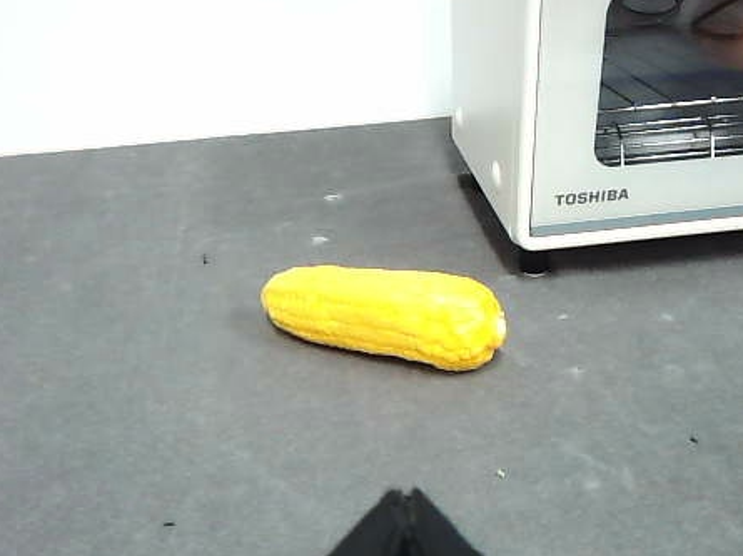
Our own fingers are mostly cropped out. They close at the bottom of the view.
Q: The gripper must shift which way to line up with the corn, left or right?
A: right
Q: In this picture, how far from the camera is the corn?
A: ~35.1 cm
